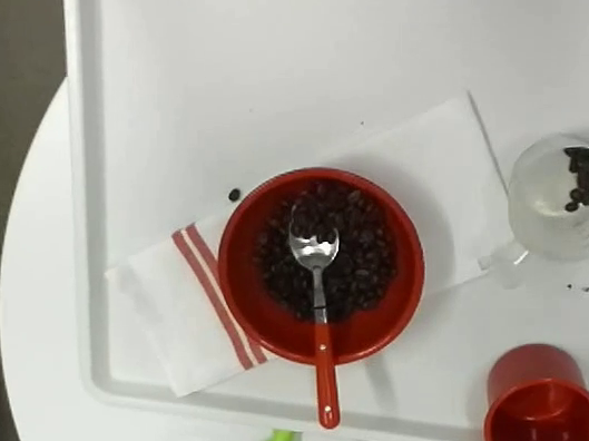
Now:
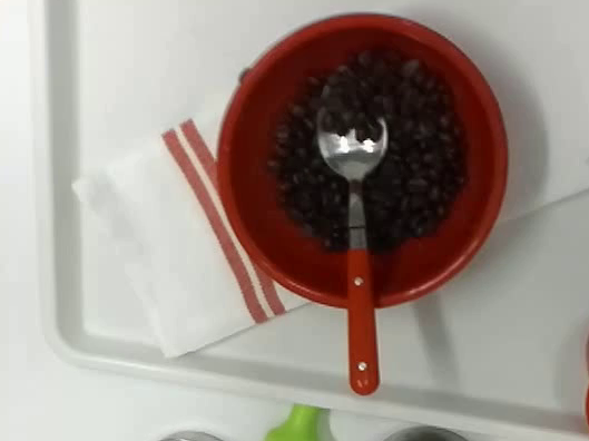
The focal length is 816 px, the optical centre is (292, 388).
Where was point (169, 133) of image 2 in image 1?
[177, 233]
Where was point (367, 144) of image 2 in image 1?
[325, 245]
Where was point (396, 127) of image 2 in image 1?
[346, 234]
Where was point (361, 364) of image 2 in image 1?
[326, 407]
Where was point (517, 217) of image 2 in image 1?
[434, 294]
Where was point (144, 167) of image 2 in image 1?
[158, 259]
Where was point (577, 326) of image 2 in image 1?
[480, 369]
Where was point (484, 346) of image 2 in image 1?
[415, 383]
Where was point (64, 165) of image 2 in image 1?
[95, 257]
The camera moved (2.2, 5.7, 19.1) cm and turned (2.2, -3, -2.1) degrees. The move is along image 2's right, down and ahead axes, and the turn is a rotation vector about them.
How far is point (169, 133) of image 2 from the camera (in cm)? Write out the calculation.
Match in image 1: (177, 233)
Lens distortion: small
With the camera's turn undone = (177, 233) rotated by (-2.2, 3, 2.1) degrees = (226, 263)
Parallax in y = 263 - 133 = 130 px
Pixels from centre = 263 - 388 = -125 px
Depth = (focal length × move down - pixels from centre × move ahead) / parallax = (816 × 5.7 - (-125) × 19.1) / 130 = (4651.2 - (-2387.5)) / 130 = 7038.7 / 130 = 54.1 cm
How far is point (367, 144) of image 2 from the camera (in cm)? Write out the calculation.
Match in image 1: (325, 245)
Lens distortion: small
With the camera's turn undone = (325, 245) rotated by (-2.2, 3, 2.1) degrees = (372, 279)
Parallax in y = 279 - 144 = 135 px
Pixels from centre = 279 - 388 = -109 px
Depth = (focal length × move down - pixels from centre × move ahead) / parallax = (816 × 5.7 - (-109) × 19.1) / 135 = (4651.2 - (-2081.9)) / 135 = 6733.1 / 135 = 49.9 cm
